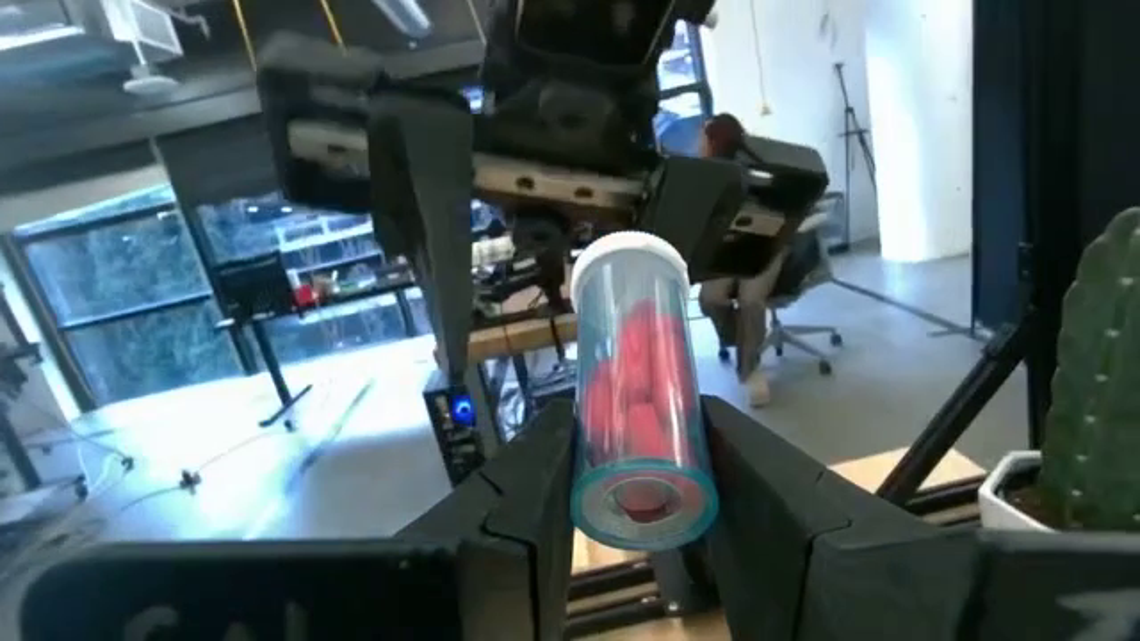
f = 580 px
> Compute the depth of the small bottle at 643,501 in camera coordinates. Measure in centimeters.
Looks like 8.7 centimeters.
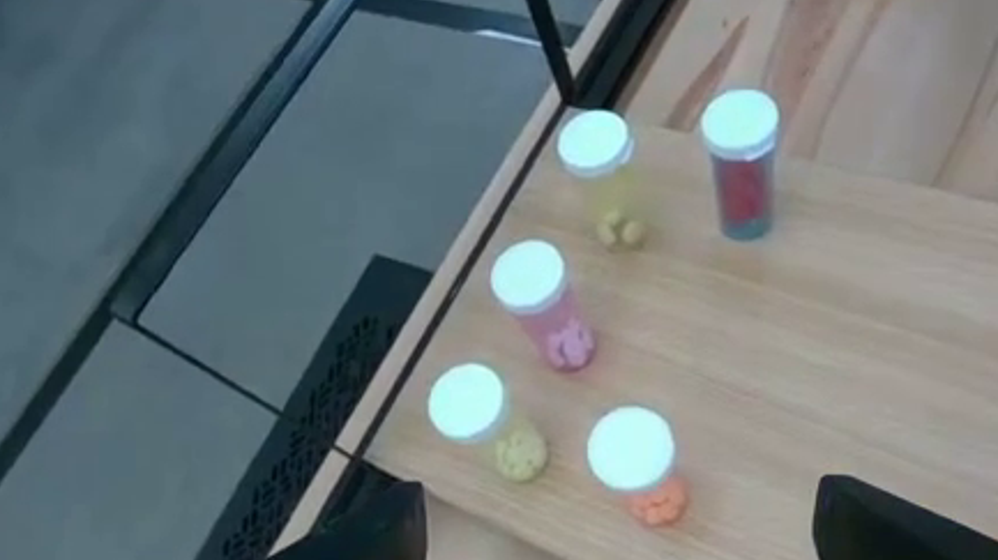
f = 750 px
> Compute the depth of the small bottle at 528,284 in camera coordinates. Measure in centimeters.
Looks like 25.6 centimeters.
